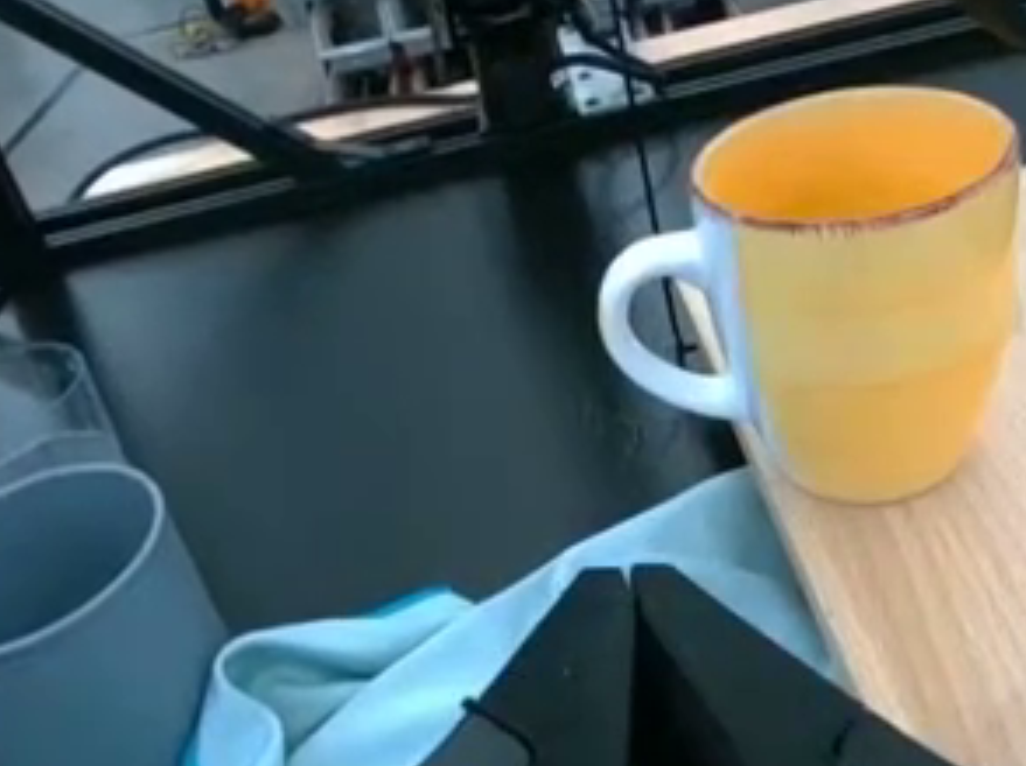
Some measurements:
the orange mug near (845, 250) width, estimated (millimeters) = 100
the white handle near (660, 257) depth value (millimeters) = 322
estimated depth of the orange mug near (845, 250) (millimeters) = 280
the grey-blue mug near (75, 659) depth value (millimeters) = 312
